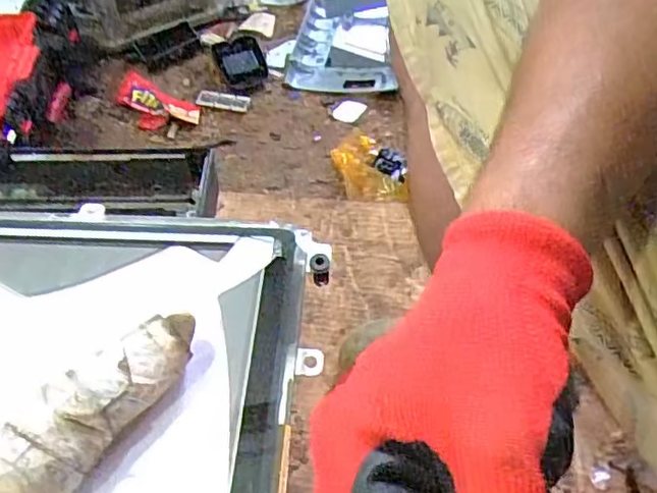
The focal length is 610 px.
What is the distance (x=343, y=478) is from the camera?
0.609 feet

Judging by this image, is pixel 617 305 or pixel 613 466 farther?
pixel 613 466

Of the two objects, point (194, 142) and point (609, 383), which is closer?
point (609, 383)

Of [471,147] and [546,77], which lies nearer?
[546,77]

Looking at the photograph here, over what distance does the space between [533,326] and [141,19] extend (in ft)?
3.397

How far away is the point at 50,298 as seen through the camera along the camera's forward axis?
0.345 m

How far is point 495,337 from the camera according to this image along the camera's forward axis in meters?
0.199

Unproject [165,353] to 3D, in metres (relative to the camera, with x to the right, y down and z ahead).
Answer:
(-0.079, 0.052, 0.297)

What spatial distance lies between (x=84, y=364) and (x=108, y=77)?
0.829 m

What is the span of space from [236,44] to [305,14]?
5.86 inches

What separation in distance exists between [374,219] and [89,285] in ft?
1.692

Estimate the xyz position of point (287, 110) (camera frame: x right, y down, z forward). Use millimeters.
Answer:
(-65, -218, 986)

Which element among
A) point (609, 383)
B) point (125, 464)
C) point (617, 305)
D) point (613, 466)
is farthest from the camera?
point (613, 466)

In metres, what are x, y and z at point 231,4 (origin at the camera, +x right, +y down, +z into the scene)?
(-0.177, -0.443, 1.124)

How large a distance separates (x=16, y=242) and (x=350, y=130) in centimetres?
63.6

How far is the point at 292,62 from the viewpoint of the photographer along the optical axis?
104.1 centimetres

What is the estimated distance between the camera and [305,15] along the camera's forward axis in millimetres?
1116

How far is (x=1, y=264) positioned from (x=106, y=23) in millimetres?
784

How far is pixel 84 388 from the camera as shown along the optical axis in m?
0.281

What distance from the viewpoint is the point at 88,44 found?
1.013m

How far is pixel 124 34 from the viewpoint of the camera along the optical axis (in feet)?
3.418

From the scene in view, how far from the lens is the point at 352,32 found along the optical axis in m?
1.022

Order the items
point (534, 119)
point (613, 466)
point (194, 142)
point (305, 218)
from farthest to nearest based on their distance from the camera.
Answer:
point (194, 142), point (305, 218), point (613, 466), point (534, 119)
